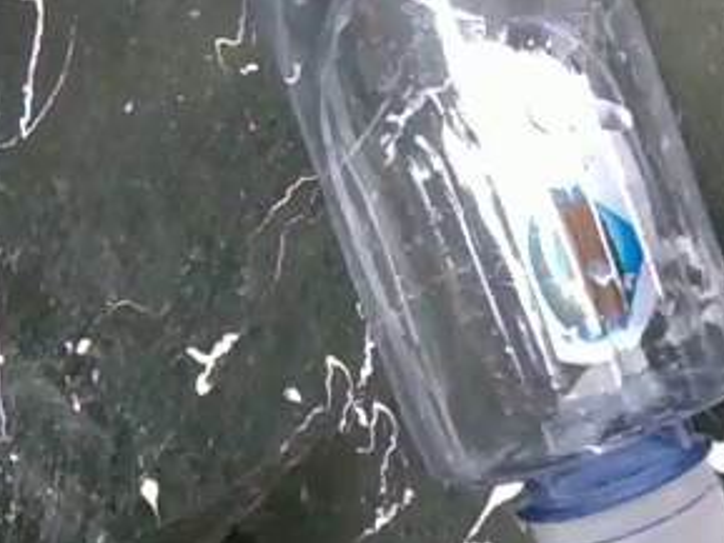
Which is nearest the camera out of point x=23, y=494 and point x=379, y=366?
point x=379, y=366
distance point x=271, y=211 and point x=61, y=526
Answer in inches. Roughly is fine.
4
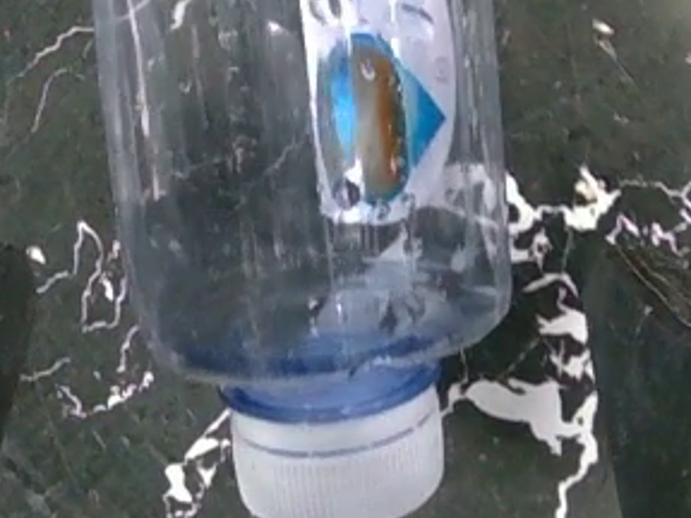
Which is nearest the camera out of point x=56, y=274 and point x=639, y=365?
point x=639, y=365
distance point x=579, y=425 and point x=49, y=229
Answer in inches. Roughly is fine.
4
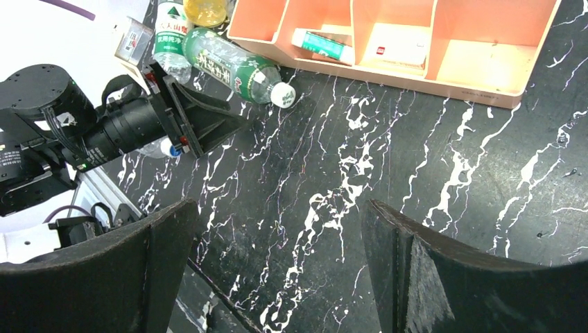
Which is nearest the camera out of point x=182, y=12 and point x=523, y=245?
point x=523, y=245
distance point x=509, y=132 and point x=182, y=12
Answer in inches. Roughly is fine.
20
